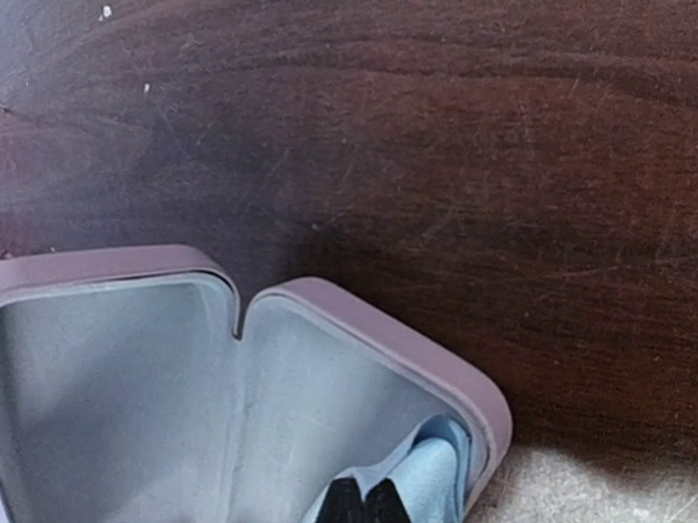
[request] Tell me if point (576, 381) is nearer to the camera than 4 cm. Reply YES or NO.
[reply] NO
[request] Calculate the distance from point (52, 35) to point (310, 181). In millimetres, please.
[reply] approximately 213 mm
